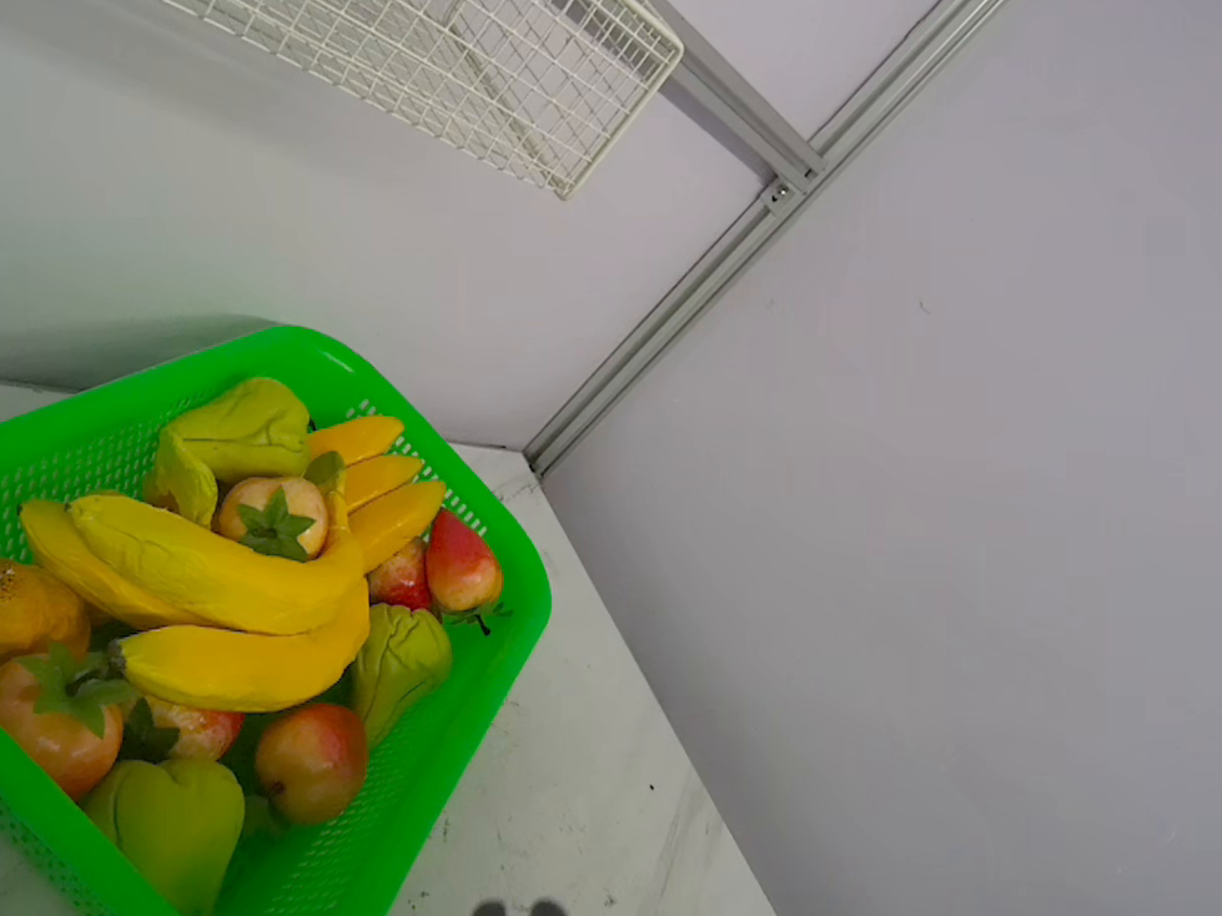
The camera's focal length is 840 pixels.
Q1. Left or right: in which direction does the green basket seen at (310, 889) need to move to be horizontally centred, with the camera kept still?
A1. Right

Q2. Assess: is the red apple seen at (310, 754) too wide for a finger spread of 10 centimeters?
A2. No

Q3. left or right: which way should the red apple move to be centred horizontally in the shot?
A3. Right

